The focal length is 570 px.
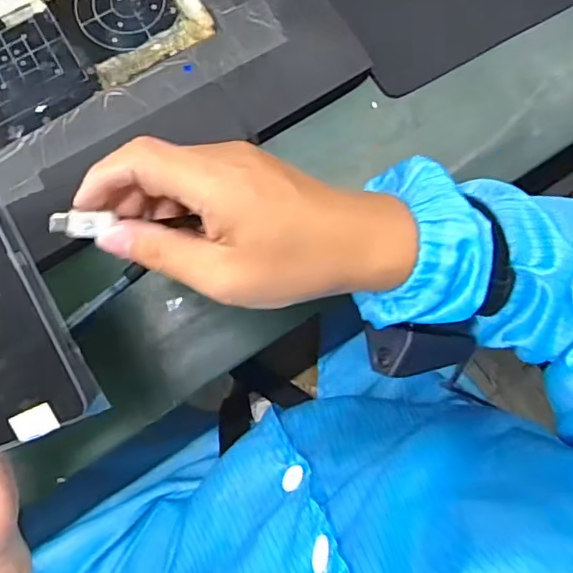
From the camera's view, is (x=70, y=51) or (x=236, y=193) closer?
(x=236, y=193)

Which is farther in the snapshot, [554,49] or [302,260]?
[554,49]

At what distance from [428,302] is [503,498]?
0.125 meters

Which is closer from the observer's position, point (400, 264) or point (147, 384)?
point (400, 264)

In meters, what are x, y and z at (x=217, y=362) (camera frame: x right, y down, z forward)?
(-0.056, 0.054, 0.456)

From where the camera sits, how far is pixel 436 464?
43.5 centimetres

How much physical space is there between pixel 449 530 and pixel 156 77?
36.8cm

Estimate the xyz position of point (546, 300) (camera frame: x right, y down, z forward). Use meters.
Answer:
(0.144, 0.004, 0.337)

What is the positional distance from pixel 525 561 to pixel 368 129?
0.322 metres

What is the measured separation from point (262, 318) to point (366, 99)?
204 millimetres

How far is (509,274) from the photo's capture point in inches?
13.09

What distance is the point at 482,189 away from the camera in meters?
0.356

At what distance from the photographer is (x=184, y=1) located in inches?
17.30

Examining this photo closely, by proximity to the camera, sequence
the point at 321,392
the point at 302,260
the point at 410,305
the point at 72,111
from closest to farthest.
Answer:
1. the point at 302,260
2. the point at 410,305
3. the point at 72,111
4. the point at 321,392

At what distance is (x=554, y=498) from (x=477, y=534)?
44 mm

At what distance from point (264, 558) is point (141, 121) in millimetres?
320

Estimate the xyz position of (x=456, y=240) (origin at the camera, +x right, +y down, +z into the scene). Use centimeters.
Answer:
(8.5, -2.7, 29.7)

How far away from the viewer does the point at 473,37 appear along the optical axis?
1.589 ft

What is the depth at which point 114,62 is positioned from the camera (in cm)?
43.5

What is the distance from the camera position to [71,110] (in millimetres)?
429

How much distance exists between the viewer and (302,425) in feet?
1.631

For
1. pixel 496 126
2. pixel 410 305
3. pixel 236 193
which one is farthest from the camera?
pixel 496 126

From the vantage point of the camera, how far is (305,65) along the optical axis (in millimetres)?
436
